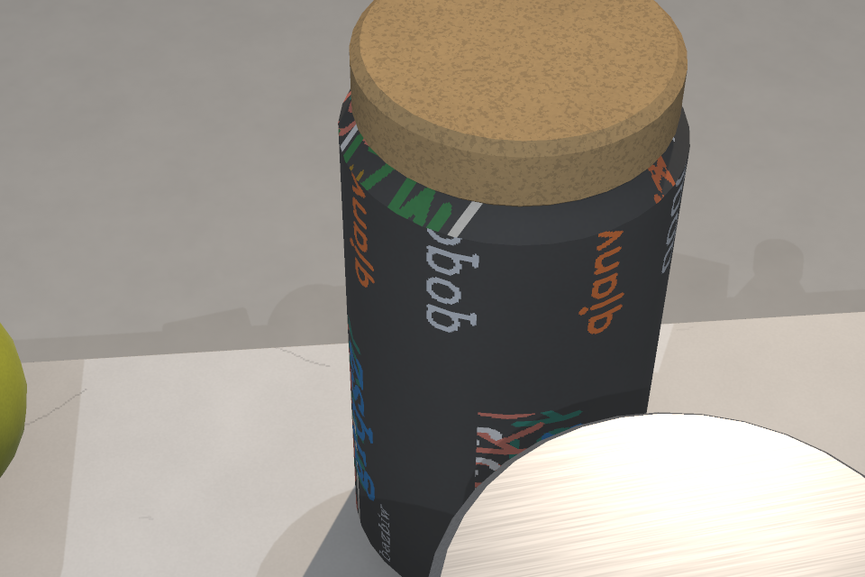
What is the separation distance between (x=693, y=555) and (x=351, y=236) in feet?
0.335

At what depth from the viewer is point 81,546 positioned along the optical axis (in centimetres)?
36.8

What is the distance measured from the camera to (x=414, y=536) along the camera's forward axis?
0.340 meters

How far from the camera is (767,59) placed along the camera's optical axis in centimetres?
189.5

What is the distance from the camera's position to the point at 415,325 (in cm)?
29.2

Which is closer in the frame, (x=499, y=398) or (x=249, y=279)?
(x=499, y=398)

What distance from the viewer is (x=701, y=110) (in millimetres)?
1822

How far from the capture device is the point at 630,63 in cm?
27.4

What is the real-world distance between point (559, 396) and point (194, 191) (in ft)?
4.751

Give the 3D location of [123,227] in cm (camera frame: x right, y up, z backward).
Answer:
(-34.0, 6.7, -166.8)

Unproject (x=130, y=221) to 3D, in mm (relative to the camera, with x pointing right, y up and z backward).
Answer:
(-334, 74, -1676)

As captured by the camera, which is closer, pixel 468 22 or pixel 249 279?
pixel 468 22

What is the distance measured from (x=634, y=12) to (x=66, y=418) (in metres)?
0.194

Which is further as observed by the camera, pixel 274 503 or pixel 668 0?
pixel 668 0

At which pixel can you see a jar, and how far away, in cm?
(500, 238), 26.9 cm

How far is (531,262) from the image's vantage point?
0.893ft

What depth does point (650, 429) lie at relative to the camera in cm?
24.3

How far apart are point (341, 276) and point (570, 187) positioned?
1.357m
